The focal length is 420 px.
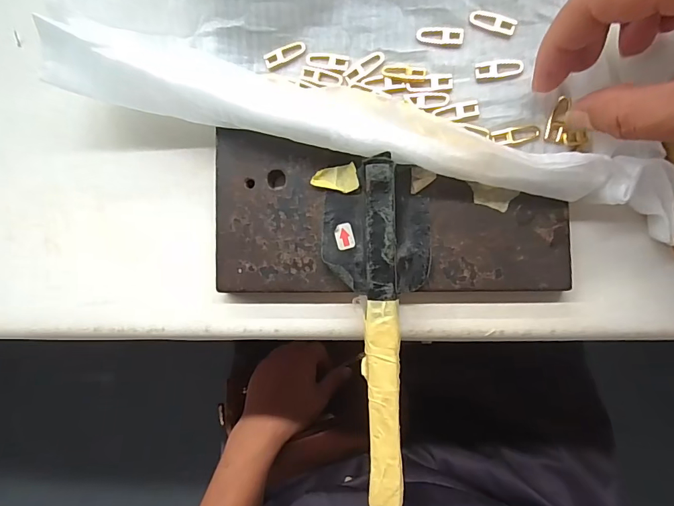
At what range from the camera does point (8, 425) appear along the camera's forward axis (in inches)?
53.77

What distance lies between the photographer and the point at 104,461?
1.623 m

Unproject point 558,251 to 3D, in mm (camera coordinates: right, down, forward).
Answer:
(107, -1, 199)

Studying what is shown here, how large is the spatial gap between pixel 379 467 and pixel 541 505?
296 millimetres

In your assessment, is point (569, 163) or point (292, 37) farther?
point (292, 37)

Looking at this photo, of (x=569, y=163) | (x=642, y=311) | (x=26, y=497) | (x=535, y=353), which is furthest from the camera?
(x=26, y=497)

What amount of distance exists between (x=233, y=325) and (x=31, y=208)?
146 millimetres

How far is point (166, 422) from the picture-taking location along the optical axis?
1.788 m

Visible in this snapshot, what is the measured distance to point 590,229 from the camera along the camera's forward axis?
208mm

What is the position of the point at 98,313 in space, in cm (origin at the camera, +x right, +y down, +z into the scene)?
(-13.9, 3.5, 24.7)

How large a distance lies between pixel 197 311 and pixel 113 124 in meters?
0.122

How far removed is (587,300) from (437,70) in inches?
5.39

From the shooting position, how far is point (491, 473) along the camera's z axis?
409 millimetres

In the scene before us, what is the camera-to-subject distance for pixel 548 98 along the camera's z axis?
0.200 meters

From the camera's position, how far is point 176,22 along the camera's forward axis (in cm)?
22.1

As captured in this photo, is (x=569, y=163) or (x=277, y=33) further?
(x=277, y=33)

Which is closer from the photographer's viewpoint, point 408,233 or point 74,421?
point 408,233

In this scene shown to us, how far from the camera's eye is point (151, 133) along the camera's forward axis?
0.246 m

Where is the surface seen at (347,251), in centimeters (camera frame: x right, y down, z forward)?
(0.6, -0.1, 21.5)

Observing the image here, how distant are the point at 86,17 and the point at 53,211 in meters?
0.111

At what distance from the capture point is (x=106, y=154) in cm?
25.1

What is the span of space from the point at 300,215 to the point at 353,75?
0.252 feet

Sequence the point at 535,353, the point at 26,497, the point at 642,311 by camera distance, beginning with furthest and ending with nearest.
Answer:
the point at 26,497 > the point at 535,353 > the point at 642,311
